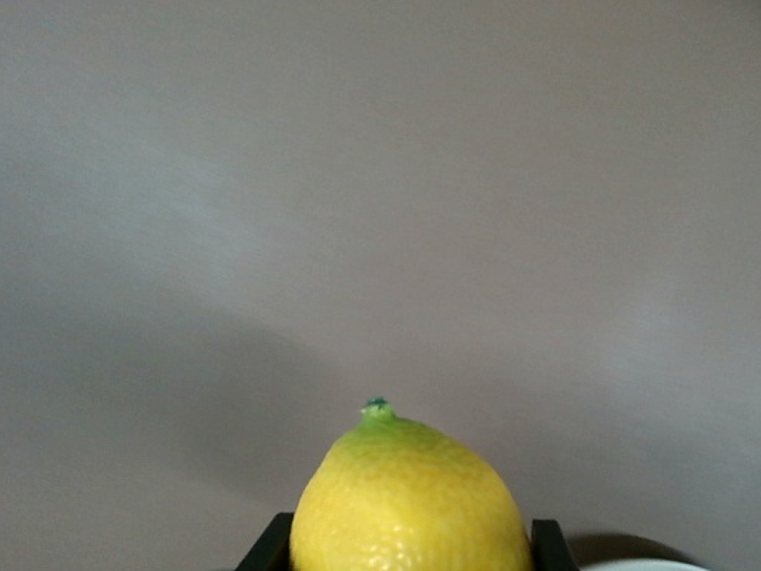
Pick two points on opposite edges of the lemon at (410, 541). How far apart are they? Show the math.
True size ≈ 5.9 cm
Edges: (291, 541), (527, 541)
Size in pixels = 527 − 291 = 236 px
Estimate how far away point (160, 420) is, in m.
0.276
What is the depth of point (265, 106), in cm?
27.0
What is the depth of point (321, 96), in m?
0.272
